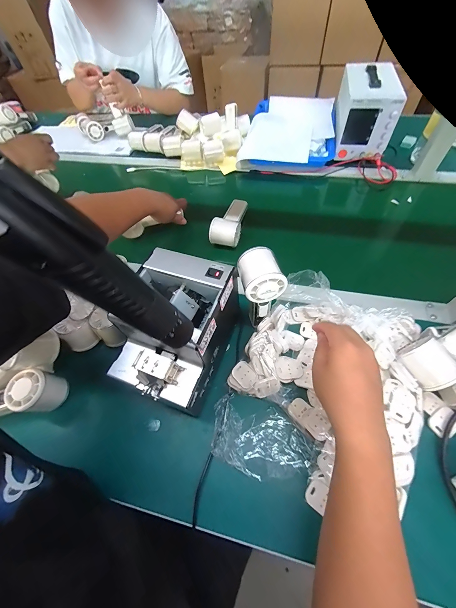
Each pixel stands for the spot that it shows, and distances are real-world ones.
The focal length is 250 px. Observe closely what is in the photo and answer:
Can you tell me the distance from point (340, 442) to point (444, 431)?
197 millimetres

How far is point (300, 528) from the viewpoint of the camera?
287 millimetres

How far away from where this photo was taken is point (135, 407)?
0.390 meters

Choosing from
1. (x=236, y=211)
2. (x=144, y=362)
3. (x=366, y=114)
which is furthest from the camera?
(x=366, y=114)

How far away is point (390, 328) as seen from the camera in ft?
1.257

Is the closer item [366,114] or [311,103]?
[366,114]

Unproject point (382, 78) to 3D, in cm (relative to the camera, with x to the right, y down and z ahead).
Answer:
(38.3, -55.8, 61.0)

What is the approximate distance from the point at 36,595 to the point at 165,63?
1.205 meters

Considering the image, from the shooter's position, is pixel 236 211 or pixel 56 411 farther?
pixel 236 211

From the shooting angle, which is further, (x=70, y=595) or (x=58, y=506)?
(x=58, y=506)

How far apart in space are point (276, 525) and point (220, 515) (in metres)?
0.069

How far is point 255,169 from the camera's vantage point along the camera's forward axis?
2.244 ft

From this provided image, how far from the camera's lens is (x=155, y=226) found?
0.589 m

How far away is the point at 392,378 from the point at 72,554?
39.4 centimetres

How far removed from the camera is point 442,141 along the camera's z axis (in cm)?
56.4

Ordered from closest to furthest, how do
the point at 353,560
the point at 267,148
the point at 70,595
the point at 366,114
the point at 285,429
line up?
the point at 70,595 → the point at 353,560 → the point at 285,429 → the point at 366,114 → the point at 267,148

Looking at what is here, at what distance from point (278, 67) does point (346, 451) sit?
225.0cm

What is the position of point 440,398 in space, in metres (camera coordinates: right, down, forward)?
(0.304, 0.135, 0.352)

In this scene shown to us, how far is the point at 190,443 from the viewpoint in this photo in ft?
1.167

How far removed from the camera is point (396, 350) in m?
0.373

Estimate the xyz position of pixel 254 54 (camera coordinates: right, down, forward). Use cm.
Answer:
(22.5, -210.4, 207.8)

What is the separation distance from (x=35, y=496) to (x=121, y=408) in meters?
0.182

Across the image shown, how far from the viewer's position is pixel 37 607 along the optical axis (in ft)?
0.542
